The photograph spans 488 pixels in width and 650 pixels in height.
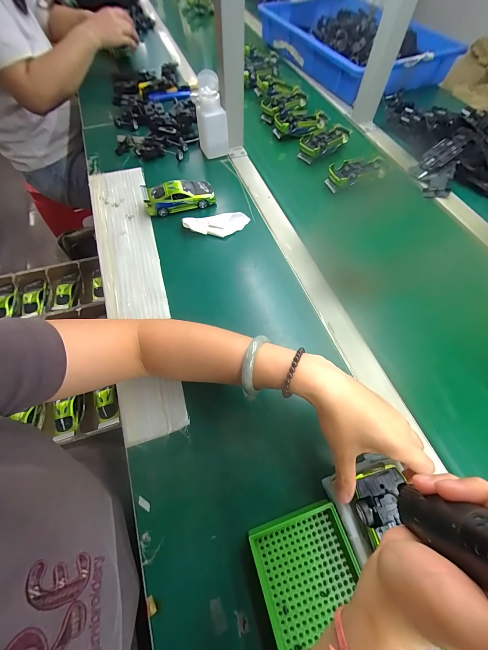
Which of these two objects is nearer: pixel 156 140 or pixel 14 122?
pixel 156 140

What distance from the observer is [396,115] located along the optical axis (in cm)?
58.6

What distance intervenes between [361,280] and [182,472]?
57.0 centimetres

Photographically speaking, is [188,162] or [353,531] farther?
[188,162]

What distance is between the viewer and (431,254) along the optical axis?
52.0 cm

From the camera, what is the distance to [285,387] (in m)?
0.241

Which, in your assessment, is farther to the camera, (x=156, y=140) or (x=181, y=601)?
(x=156, y=140)

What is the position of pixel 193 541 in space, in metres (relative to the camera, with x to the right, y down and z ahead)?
(-0.053, 0.227, 0.267)

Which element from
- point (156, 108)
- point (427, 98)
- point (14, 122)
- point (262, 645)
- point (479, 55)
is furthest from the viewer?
point (479, 55)

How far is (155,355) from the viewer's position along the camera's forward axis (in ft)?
0.932

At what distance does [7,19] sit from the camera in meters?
0.651

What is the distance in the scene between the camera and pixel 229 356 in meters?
0.263

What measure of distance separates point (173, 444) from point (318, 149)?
616 mm

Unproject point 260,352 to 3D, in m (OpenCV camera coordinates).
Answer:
(0.017, 0.028, 0.260)

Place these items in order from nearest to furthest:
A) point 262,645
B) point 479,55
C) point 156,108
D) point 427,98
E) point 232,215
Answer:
point 262,645, point 232,215, point 156,108, point 427,98, point 479,55

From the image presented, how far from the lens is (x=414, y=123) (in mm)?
583

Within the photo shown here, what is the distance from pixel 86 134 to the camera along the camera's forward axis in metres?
0.624

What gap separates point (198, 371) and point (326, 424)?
142 millimetres

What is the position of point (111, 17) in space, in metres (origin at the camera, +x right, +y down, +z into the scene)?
(-0.350, -0.810, 0.670)

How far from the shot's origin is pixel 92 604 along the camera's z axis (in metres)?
0.171

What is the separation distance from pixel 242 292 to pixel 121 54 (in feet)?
2.929

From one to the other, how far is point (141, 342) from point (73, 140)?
0.964 meters

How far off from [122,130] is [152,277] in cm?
45.1
